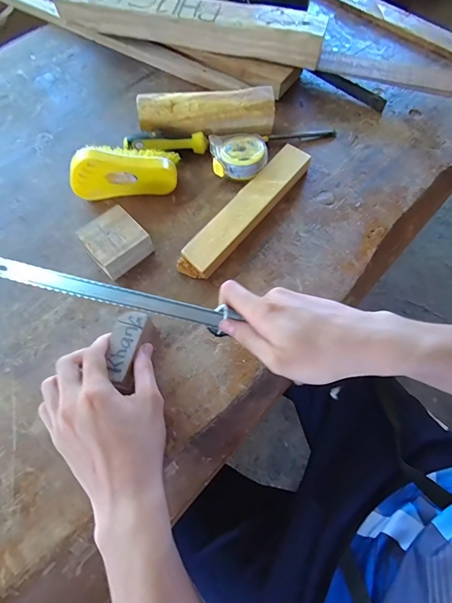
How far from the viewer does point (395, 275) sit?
1.20 metres

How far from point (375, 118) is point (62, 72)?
0.48 metres

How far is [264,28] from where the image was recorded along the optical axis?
48.4cm

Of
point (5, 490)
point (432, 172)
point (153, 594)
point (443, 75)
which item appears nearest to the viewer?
point (153, 594)

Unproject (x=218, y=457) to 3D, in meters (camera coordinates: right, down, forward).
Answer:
(-0.007, 0.157, 0.353)

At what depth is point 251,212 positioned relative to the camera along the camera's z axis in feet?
1.35

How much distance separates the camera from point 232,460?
95.9 cm

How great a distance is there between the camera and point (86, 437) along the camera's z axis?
273 millimetres

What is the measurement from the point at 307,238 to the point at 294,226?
0.02 m

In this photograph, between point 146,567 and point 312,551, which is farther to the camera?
point 312,551

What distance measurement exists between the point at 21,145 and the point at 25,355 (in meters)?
0.30

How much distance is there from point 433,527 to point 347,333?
264mm

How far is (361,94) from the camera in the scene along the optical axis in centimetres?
52.1

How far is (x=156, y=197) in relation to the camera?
1.466 feet

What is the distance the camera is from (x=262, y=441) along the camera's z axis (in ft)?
3.20

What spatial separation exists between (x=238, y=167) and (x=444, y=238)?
3.623 ft

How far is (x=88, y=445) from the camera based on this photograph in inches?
10.71

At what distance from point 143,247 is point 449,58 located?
1.939ft

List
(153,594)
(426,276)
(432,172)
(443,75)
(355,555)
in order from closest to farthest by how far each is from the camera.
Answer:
(153,594) < (355,555) < (432,172) < (443,75) < (426,276)

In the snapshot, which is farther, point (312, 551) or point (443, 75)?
point (443, 75)

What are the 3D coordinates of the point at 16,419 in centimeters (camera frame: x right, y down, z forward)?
(-19.9, 11.2, 33.3)

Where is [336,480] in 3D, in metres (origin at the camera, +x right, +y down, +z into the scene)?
(0.152, 0.245, 0.482)

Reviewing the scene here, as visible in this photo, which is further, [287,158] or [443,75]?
[443,75]
